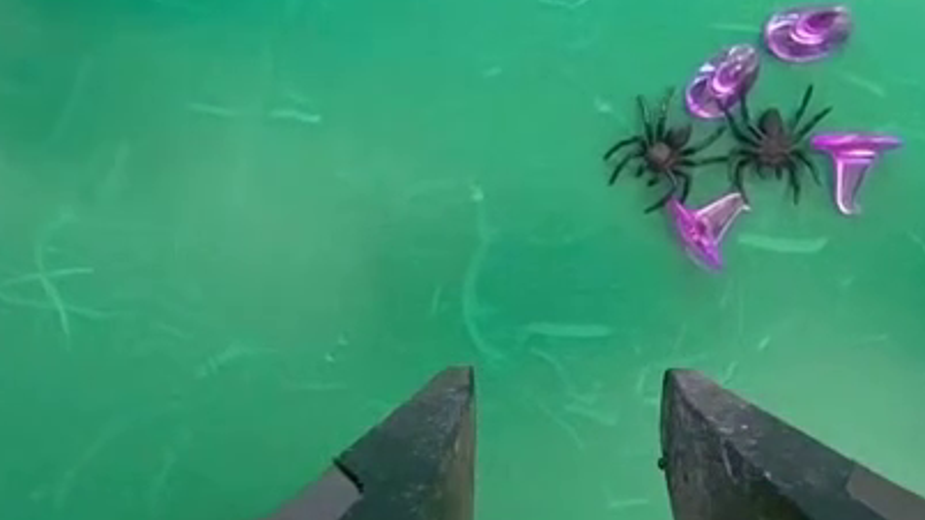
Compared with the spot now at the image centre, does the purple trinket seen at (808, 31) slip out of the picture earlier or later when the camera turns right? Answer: Later
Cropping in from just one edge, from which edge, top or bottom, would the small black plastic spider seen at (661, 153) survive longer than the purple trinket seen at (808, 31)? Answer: Top
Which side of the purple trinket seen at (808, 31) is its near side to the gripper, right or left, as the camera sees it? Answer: Left
